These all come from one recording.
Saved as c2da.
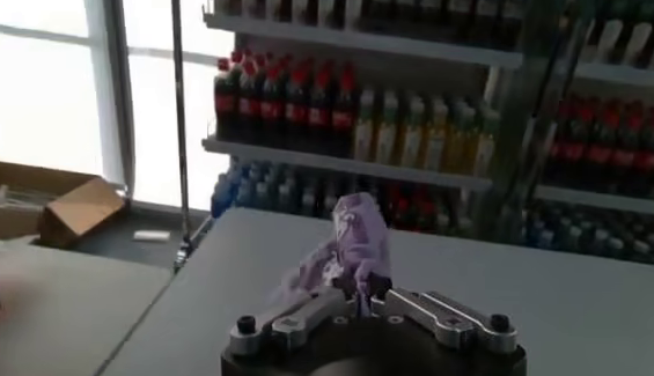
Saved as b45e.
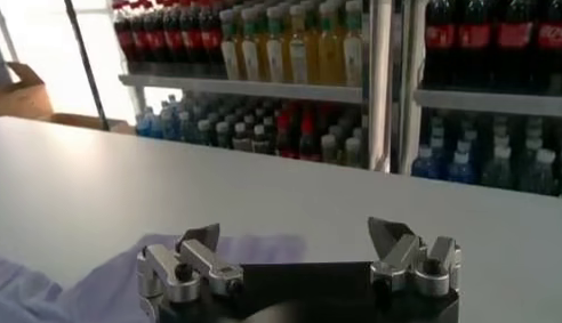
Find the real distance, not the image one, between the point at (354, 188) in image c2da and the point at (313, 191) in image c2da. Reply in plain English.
It's about 14.5 cm.
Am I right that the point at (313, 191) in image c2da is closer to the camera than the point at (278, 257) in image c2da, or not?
No
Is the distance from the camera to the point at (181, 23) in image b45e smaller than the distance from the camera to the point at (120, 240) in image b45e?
No
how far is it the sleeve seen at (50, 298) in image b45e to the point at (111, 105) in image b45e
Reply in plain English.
My estimate is 240.2 cm.
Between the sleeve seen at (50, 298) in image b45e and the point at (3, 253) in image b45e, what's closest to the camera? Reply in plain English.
It's the sleeve seen at (50, 298) in image b45e.
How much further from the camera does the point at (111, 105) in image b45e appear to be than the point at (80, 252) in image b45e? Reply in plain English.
Roughly 211.7 cm farther from the camera.
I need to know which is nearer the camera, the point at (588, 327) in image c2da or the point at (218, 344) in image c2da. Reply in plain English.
The point at (218, 344) in image c2da is nearer.
